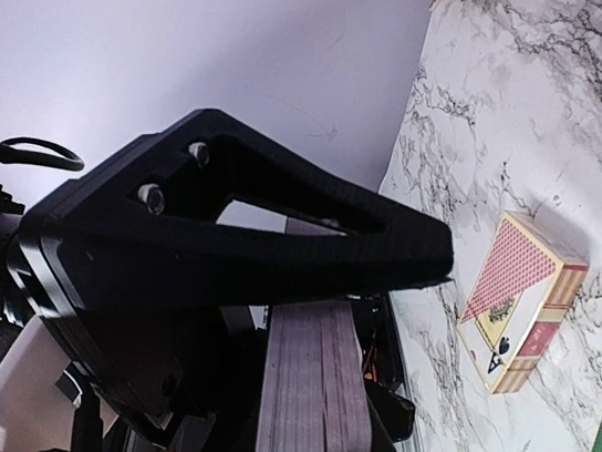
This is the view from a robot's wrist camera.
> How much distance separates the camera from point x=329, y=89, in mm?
501 mm
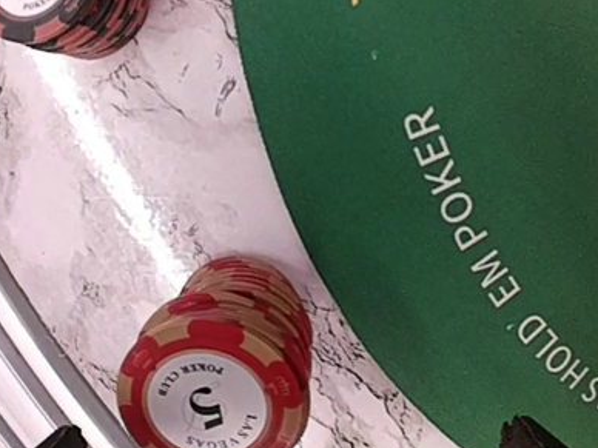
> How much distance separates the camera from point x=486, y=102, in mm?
157 mm
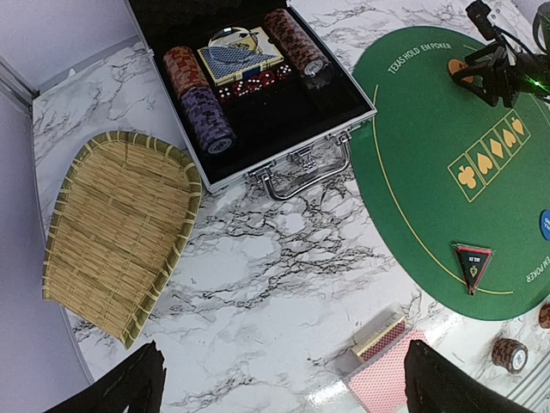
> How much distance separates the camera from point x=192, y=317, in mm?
279 mm
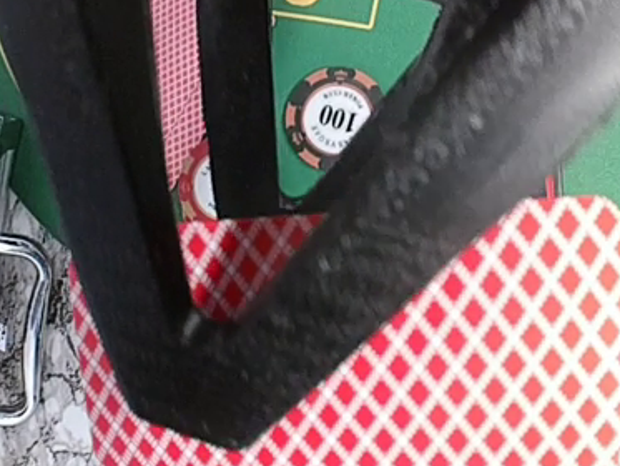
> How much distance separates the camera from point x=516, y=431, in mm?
50 mm
